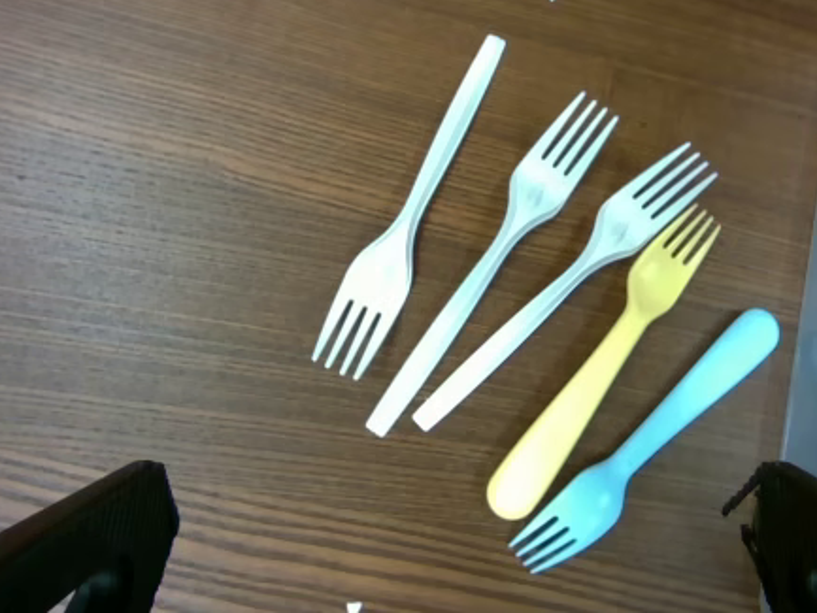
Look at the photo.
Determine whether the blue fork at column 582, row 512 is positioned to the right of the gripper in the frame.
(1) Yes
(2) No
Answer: 1
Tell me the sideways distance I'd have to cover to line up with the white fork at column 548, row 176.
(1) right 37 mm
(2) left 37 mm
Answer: 1
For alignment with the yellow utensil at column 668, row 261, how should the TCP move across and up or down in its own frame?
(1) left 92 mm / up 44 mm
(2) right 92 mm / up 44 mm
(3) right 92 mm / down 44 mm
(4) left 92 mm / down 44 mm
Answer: 3
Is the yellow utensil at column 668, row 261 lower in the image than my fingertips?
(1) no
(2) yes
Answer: 1
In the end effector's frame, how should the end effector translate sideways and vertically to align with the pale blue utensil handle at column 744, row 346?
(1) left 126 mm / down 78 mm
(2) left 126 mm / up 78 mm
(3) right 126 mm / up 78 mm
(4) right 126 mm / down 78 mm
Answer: 4
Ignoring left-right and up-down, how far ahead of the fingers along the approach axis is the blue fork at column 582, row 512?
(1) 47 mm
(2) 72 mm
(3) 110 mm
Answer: 3
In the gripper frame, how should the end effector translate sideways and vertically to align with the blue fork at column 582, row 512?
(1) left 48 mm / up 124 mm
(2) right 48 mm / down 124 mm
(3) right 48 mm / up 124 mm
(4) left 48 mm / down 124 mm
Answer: 2
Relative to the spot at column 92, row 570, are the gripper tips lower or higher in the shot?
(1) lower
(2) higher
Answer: 2
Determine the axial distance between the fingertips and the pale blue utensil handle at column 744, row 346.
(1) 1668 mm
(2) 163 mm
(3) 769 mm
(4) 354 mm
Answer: 2
